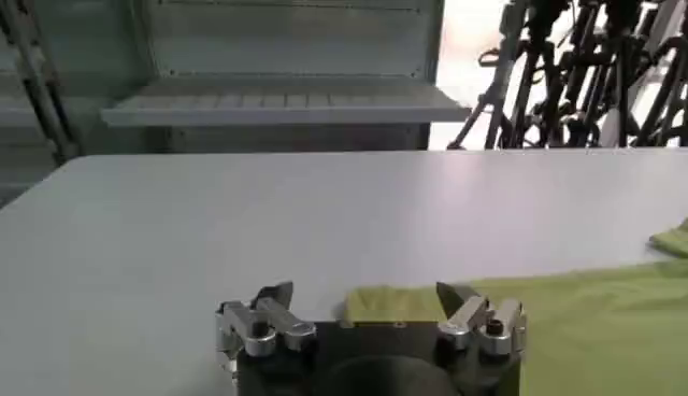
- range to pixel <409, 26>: 1126 mm
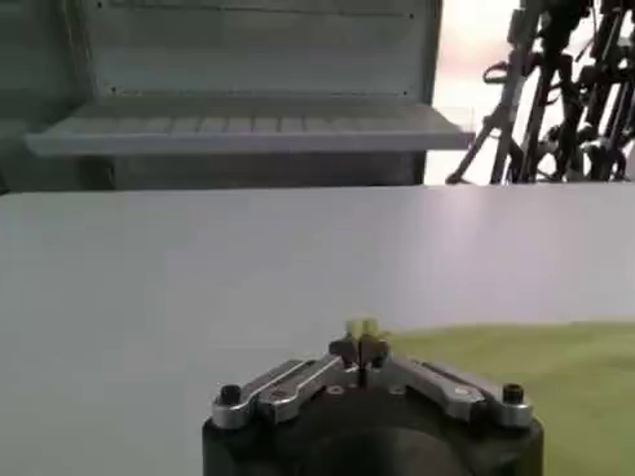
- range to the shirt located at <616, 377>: 238 mm
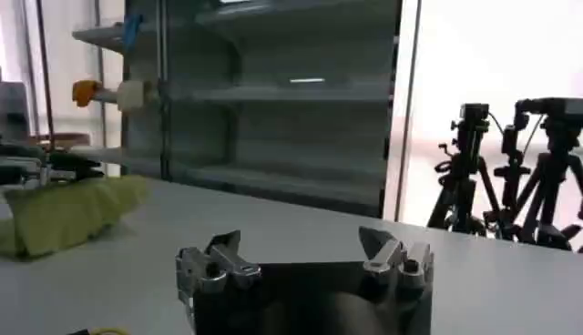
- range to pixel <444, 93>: 1332 mm
